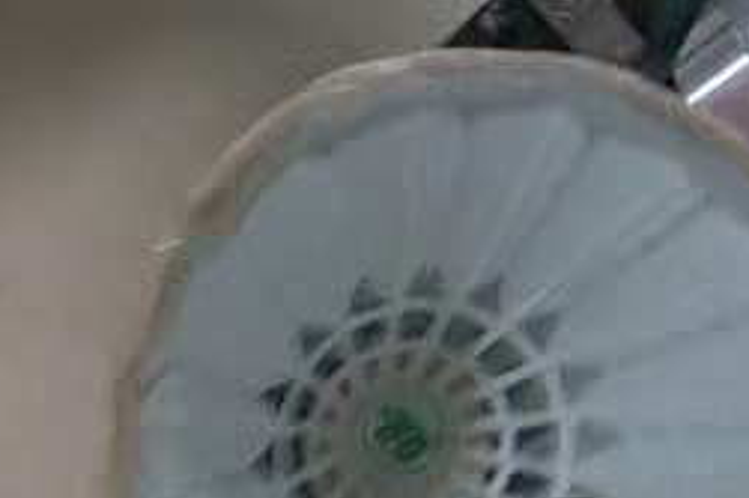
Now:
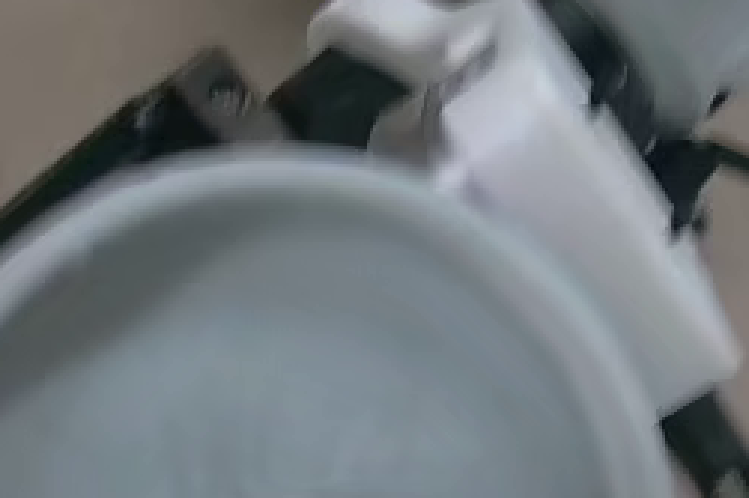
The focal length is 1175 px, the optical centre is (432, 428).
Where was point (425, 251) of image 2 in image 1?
moved
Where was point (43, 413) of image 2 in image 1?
moved
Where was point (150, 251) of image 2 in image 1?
moved
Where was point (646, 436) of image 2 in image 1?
moved
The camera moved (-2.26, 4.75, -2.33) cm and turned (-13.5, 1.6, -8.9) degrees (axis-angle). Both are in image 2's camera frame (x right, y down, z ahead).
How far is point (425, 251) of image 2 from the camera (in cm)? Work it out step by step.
Same point in image 1: it moved, so can't triangulate
Depth by eye ~ 9.9 cm
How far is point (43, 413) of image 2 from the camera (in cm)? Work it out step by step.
Same point in image 1: it moved, so can't triangulate
Depth by eye ~ 9.7 cm
